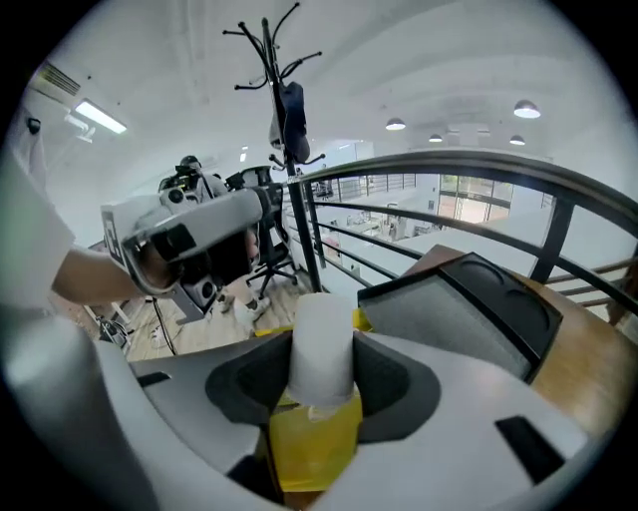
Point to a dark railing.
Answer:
[479, 165]

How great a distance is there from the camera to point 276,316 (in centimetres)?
132.2

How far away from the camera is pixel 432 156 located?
340mm

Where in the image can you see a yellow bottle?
(311, 439)

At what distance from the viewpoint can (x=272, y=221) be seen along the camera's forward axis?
1.195 metres

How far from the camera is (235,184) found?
93.1 centimetres

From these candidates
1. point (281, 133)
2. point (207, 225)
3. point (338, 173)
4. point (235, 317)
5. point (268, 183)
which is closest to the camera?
point (207, 225)

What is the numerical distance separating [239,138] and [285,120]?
4.415m

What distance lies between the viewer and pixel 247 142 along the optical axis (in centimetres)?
330.7

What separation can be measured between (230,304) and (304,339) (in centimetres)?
167.9

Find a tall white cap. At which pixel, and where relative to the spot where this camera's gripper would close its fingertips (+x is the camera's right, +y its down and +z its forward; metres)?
(322,343), offset (0.008, -0.001, -0.022)

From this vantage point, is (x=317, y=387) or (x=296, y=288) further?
(x=296, y=288)

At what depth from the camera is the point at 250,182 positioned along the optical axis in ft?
3.307

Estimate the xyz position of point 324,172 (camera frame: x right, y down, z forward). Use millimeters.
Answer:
(18, -518, 834)

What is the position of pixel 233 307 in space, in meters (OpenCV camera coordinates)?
(-0.930, 0.523, 1.430)

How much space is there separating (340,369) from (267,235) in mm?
1189

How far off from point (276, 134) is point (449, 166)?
0.586m

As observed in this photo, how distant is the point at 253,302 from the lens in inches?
52.12

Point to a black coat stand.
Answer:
[275,89]

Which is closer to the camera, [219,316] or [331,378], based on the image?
[331,378]

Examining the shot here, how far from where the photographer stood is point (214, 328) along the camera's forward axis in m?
1.222
